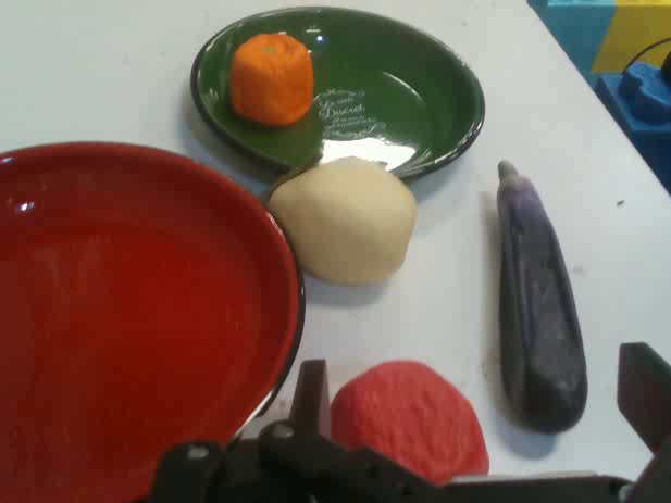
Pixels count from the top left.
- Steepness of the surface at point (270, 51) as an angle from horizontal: 2 deg
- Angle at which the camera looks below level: 47 deg
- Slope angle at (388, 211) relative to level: 22 deg
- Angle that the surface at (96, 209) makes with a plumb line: 67 deg
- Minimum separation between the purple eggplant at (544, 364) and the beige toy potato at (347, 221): 2.3 in
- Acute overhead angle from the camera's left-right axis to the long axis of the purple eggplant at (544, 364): 83 deg
